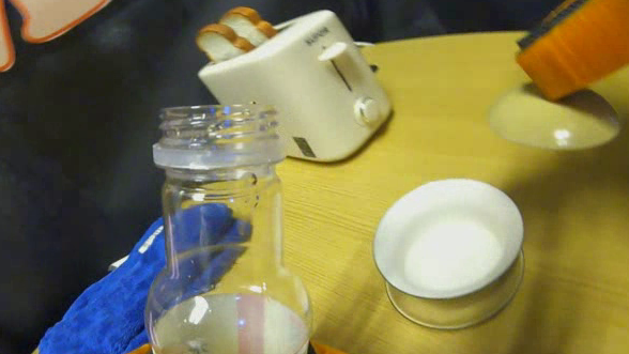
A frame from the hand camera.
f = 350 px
From the spot at pixel 14,260, how far is the spot at pixel 175,350 in centimetres? A rough figure will do. Answer in JSON. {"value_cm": 44}
The spot at pixel 80,190 and the spot at pixel 507,244: distance in centimetres? A rough figure will do. Answer in JSON. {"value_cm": 48}
How far is the spot at pixel 507,244 from where the picture was taken in centimetres? A rough figure will do. Answer in JSON. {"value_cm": 15}
